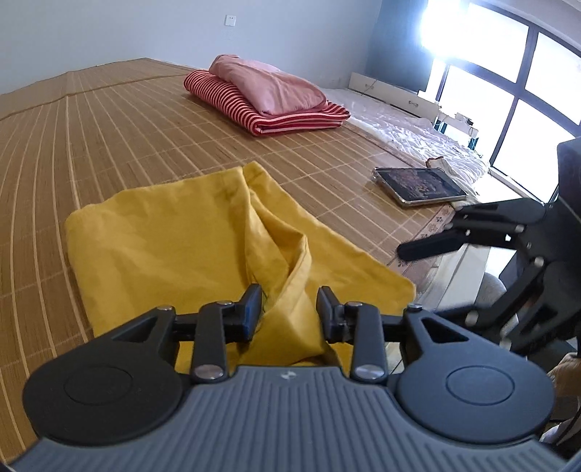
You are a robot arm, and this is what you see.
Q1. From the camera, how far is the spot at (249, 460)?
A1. Estimated at 1.4 in.

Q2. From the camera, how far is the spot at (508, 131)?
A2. Estimated at 84.3 in.

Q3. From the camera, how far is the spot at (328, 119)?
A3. Estimated at 17.3 in.

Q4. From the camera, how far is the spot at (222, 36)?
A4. Estimated at 59.9 in.

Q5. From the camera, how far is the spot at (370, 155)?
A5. Estimated at 16.3 in.

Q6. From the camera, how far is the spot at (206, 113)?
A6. Estimated at 16.8 in.

